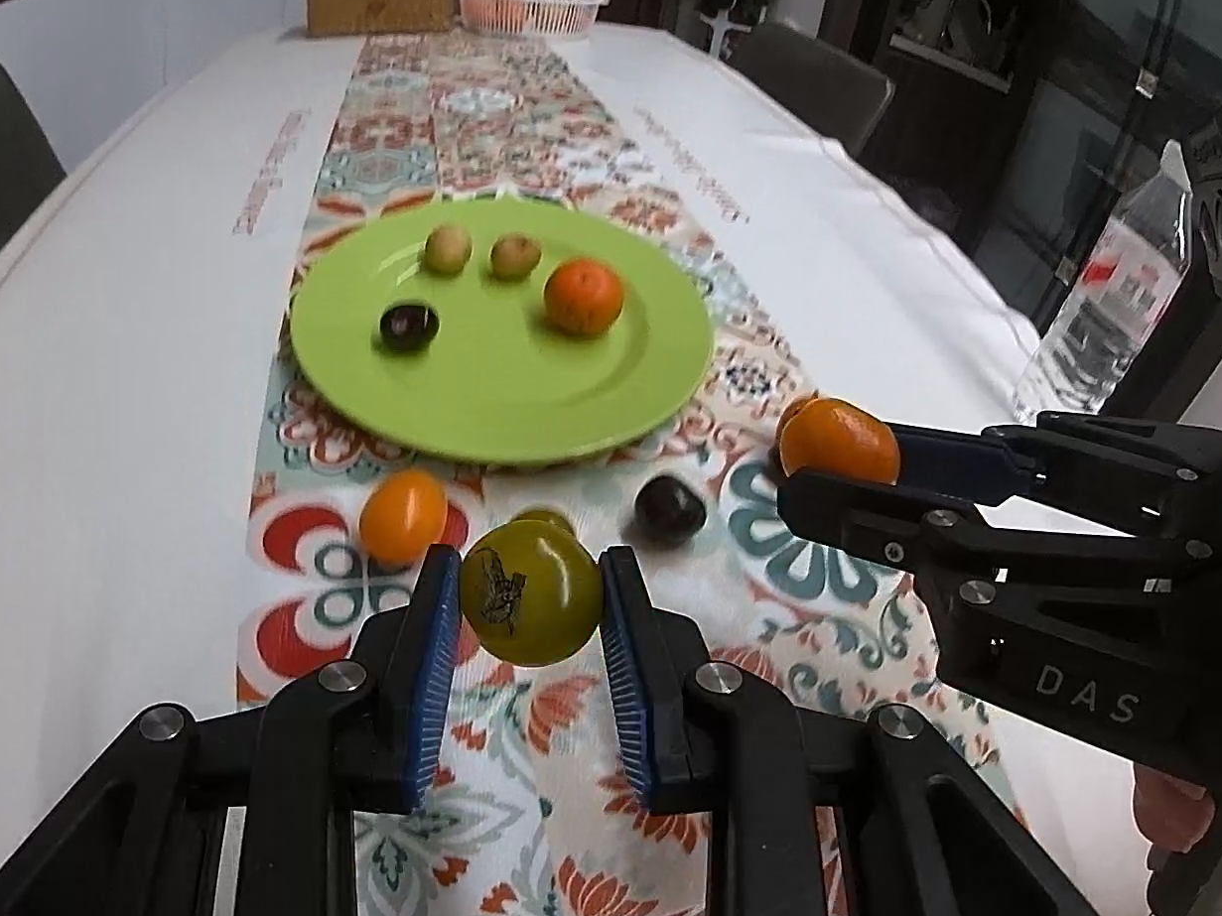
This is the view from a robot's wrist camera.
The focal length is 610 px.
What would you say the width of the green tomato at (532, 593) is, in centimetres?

2.6 centimetres.

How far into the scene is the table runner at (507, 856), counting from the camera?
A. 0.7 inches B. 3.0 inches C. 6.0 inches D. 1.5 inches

C.

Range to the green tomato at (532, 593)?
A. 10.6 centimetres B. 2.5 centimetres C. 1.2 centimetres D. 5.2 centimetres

A.

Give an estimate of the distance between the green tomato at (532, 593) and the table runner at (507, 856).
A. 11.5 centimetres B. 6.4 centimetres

A.

